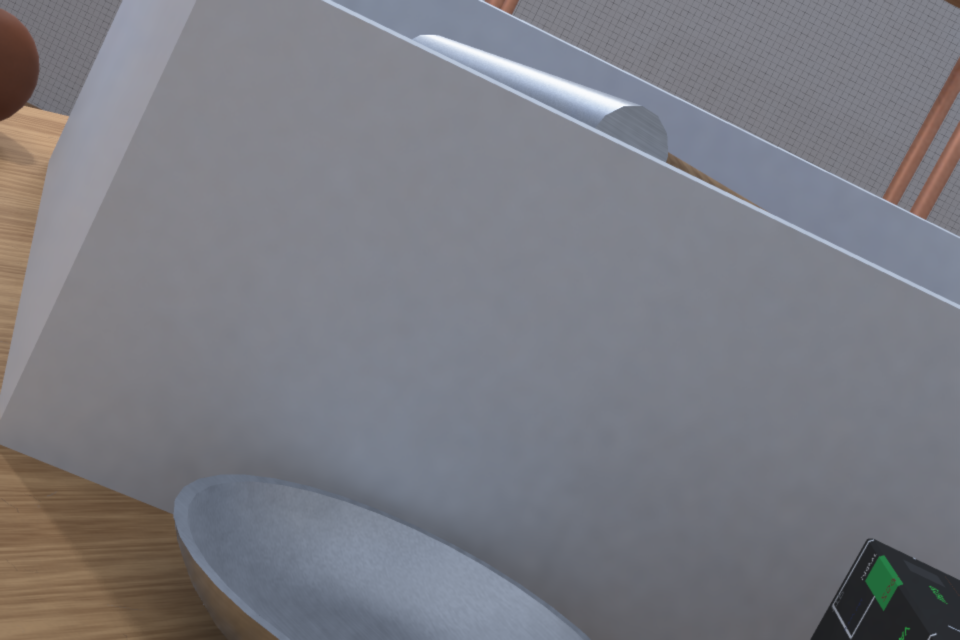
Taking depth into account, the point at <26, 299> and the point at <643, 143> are 16.8 cm apart.
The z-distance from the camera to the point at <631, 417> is 48.0 cm.
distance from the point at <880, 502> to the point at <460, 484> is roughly 10.3 cm
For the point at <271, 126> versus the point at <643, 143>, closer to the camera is the point at <271, 126>.
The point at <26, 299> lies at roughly 54.3 cm from the camera.
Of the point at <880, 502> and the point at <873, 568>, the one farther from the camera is the point at <880, 502>.
